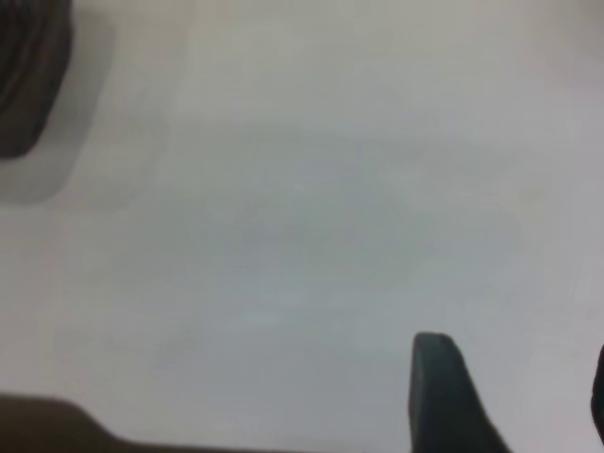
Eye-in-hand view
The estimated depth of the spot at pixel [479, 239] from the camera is 48cm.
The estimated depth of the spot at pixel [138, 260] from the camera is 46cm.
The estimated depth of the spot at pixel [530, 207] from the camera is 50cm.
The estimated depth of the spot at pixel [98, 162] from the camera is 49cm.
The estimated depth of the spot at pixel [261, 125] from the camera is 51cm.
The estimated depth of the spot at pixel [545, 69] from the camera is 56cm.
